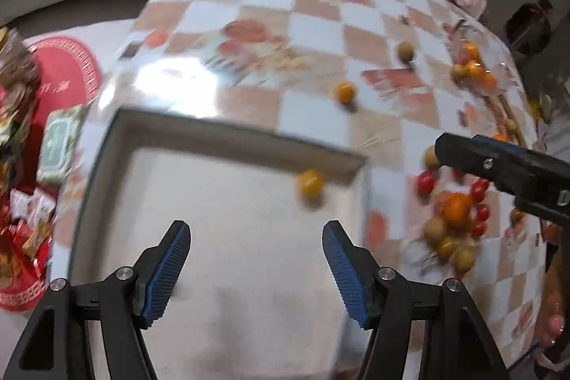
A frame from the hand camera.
Q1. Is the small round orange fruit at (310, 182) skinnier than 33 millimetres?
A1. Yes

Q2. If the small round orange fruit at (310, 182) had to go to where the shallow white tray at (250, 326) is, what would the move be in the camera's left/right, up/down and forward/back directions? In millimeters, please.
A2. 47 to the left, 111 down, 30 back

